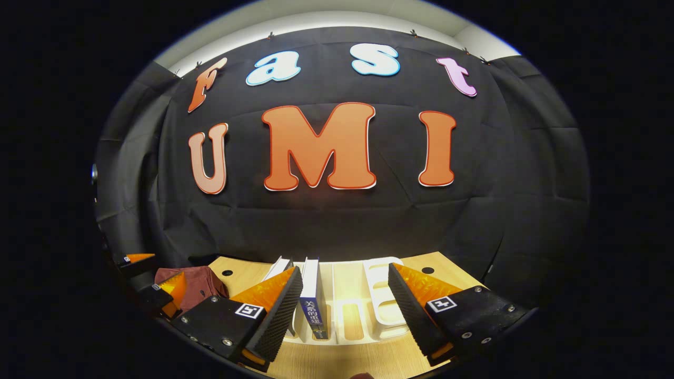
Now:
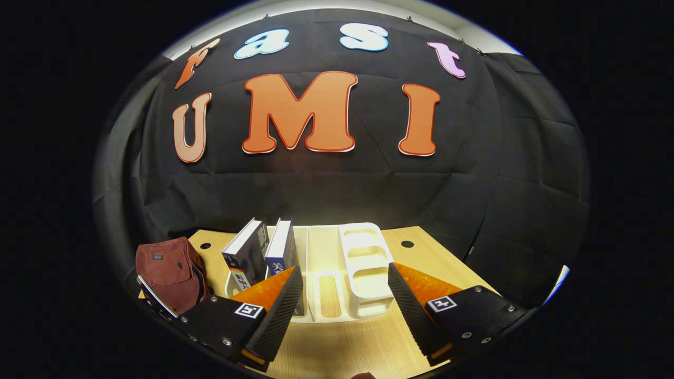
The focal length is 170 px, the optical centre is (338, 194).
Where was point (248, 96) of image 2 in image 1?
[266, 130]
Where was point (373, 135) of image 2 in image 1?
[394, 169]
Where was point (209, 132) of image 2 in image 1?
[229, 165]
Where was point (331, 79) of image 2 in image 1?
[349, 112]
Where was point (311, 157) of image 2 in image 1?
[334, 194]
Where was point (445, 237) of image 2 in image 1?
[465, 260]
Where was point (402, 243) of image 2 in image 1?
[423, 270]
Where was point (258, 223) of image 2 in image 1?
[286, 261]
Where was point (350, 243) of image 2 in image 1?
[374, 276]
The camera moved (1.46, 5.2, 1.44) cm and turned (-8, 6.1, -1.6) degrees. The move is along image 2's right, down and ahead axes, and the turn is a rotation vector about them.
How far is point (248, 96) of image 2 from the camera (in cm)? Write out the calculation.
Same point in image 1: (266, 130)
Lens distortion: too large to triangulate
Estimated depth ≈ 40.0 cm
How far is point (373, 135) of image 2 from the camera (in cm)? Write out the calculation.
Same point in image 1: (394, 169)
Lens distortion: too large to triangulate
Estimated depth ≈ 49.2 cm
